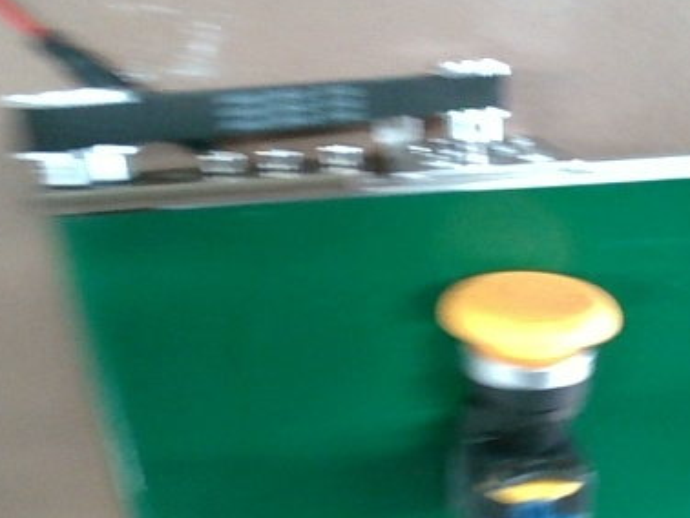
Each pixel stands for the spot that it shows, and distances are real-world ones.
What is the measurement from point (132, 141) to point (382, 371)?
3.29 inches

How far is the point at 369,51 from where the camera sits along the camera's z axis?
231 millimetres

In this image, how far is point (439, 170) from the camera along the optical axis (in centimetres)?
17.9

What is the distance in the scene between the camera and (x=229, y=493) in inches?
7.91

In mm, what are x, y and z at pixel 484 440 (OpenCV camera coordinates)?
(37, 48, 181)

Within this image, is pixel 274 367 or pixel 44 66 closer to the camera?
pixel 274 367

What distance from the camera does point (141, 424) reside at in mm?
196

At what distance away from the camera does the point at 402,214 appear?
0.574 ft

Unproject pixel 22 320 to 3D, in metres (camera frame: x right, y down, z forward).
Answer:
(-0.112, 0.022, 0.261)

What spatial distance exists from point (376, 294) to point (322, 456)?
5.0cm

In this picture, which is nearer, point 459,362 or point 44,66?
point 459,362

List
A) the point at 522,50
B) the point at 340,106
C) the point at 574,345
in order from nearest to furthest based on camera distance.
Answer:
the point at 574,345 → the point at 340,106 → the point at 522,50

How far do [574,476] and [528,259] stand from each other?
0.057 metres

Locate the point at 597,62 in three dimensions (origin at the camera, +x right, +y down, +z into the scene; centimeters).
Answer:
(8.3, -6.5, 23.0)

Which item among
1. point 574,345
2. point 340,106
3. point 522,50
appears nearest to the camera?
point 574,345

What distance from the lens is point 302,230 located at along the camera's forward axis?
0.177 meters

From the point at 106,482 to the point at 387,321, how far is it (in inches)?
6.23

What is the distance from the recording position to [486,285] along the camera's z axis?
17.7 cm

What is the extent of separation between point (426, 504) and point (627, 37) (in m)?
0.162

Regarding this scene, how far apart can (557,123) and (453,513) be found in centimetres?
13.2

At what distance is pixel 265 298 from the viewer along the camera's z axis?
18.3 cm

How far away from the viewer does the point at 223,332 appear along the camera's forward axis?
186 millimetres

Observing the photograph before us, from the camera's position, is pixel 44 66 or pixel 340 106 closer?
pixel 340 106
